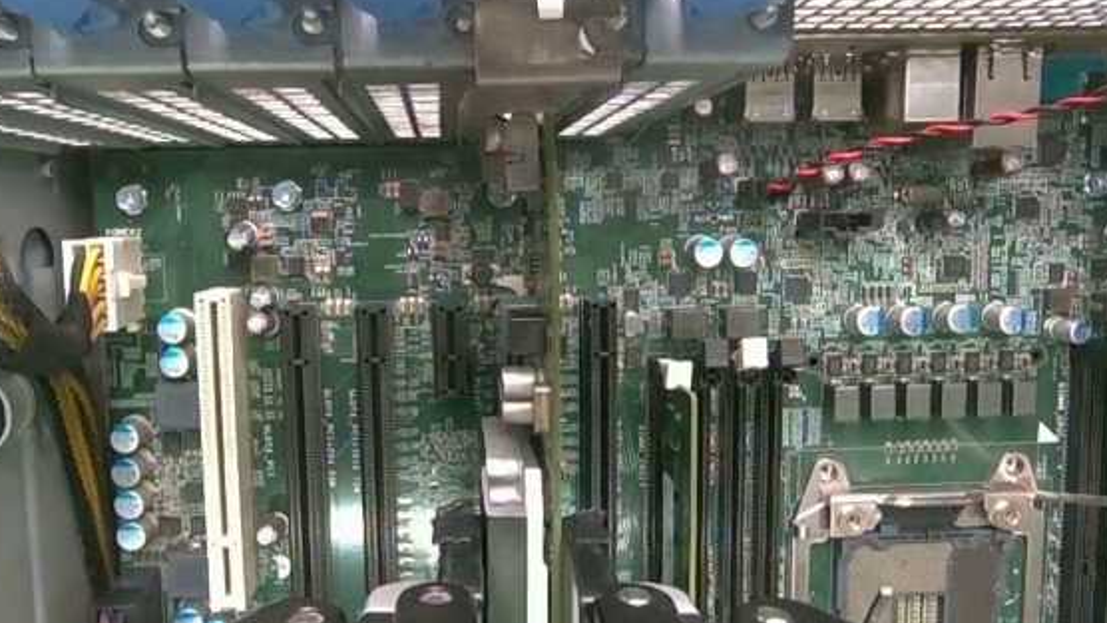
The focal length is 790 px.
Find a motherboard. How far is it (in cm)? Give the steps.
Pixel: (813, 361)
Edges: (108, 391), (1068, 408)
Apparent size = √((1068 − 108)² + (408 − 391)²) = 960 px
Actual size ≈ 27.5 cm
Distance = focal length × actual size / apparent size = 790 × 27.5 / 960 = 22.6 cm
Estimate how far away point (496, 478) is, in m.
0.14
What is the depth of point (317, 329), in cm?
21.4
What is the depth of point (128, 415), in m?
0.21
